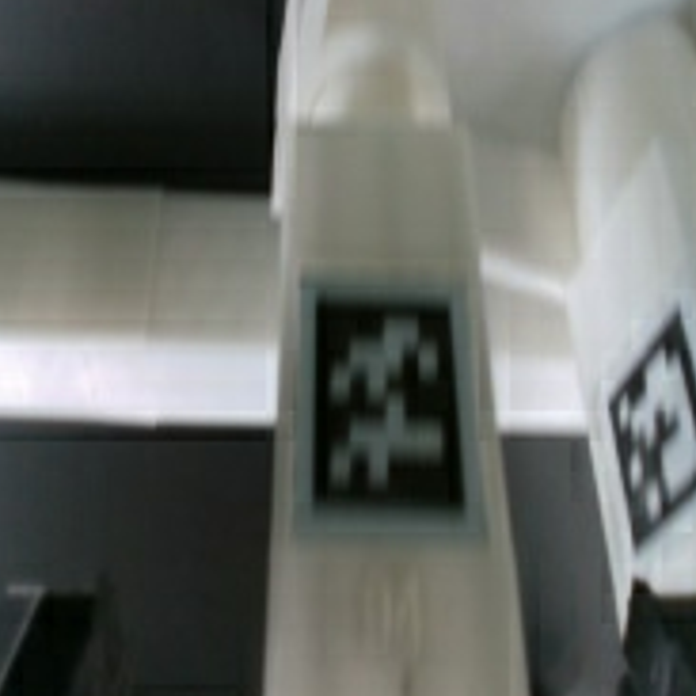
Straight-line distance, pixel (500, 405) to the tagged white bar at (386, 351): 8 cm.
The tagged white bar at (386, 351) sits 8 cm from the camera.
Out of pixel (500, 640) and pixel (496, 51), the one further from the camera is pixel (496, 51).
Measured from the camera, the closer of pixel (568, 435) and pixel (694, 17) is pixel (694, 17).
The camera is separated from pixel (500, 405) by 16 cm.
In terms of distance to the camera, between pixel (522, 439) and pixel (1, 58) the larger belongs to pixel (522, 439).
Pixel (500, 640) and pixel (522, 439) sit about 16 cm from each other.
